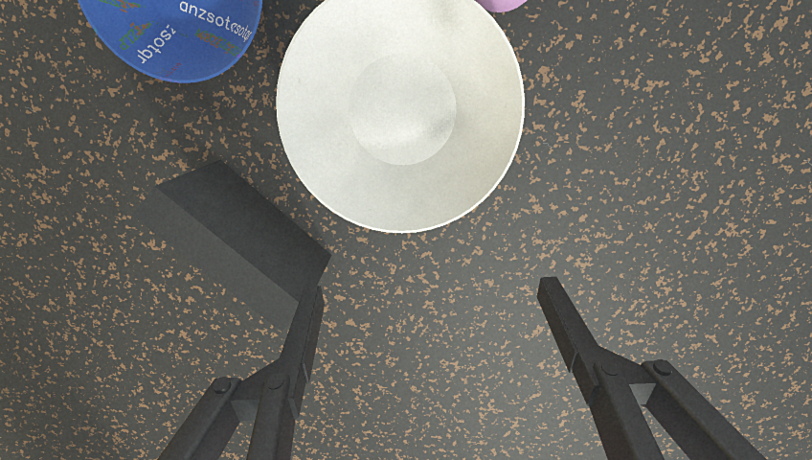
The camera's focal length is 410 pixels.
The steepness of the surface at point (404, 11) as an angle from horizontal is 53 degrees.
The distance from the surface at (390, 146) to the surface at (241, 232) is 3.9 inches.
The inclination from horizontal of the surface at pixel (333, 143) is 53 degrees.
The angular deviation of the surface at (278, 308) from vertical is 90 degrees.
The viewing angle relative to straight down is 20 degrees.
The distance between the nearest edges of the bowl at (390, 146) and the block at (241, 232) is 1.7 inches.
